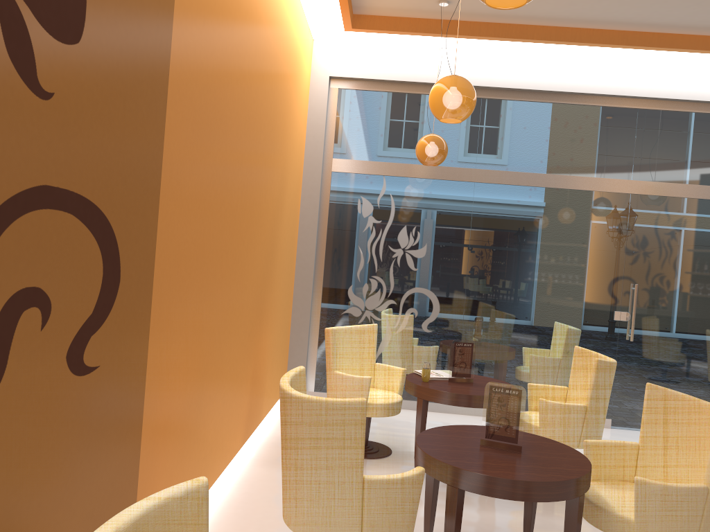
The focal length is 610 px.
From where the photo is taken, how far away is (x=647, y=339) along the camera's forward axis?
21.3 feet

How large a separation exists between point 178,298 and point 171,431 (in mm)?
653

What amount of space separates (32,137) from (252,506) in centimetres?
286

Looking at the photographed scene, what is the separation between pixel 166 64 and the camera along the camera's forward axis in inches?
99.8

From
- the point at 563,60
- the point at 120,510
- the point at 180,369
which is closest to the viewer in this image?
the point at 120,510

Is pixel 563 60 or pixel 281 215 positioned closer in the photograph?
pixel 281 215

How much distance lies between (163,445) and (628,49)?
18.7ft

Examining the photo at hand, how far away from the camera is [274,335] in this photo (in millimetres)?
5635

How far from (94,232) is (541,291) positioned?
5351mm

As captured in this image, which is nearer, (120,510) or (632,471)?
(120,510)

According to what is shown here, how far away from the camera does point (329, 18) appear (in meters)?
5.94

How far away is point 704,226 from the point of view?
21.2 ft

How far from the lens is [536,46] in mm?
6246

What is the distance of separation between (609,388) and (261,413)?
9.26ft

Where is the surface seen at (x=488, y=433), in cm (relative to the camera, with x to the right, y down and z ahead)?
(69, 86, 318)

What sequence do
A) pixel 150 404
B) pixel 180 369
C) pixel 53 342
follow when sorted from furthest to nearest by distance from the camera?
pixel 180 369 > pixel 150 404 > pixel 53 342

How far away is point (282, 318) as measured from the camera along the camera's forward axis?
19.8ft

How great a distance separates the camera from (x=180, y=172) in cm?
281

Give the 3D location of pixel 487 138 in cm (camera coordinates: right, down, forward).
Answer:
(142, -137, 656)

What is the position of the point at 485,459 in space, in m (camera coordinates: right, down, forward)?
(0.63, 0.93, 2.96)

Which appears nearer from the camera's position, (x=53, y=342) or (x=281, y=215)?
(x=53, y=342)

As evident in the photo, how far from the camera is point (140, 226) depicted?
2.41 metres

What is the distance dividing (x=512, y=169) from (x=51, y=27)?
548 cm
